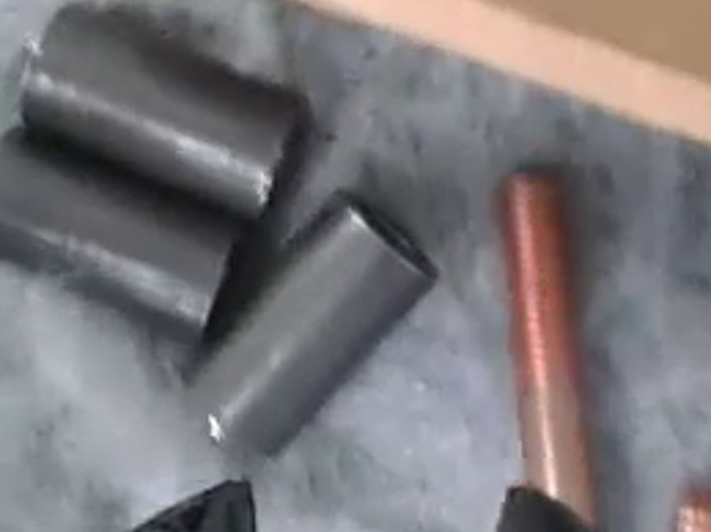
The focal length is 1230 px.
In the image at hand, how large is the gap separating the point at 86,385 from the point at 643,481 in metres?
0.085

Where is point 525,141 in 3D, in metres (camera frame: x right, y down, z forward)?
(0.024, -0.018, 0.178)

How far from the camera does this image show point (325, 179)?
18.1 centimetres

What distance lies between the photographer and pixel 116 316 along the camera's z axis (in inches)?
7.36

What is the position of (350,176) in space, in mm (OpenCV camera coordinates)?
(-1, -13, 181)

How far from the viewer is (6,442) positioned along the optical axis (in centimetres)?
19.0

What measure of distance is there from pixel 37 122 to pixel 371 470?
0.229 ft

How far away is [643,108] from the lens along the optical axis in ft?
0.433

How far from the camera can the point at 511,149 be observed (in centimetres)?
17.8

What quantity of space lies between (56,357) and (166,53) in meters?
0.050

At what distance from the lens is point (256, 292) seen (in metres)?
0.177

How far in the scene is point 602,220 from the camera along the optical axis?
0.580 ft

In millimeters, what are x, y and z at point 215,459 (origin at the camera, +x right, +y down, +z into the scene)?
(-21, 29, 187)

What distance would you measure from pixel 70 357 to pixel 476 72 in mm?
74

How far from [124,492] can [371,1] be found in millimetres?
92

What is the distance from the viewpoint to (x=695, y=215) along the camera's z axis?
176 millimetres

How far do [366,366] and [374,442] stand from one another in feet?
0.038

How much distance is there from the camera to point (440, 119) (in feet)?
0.588
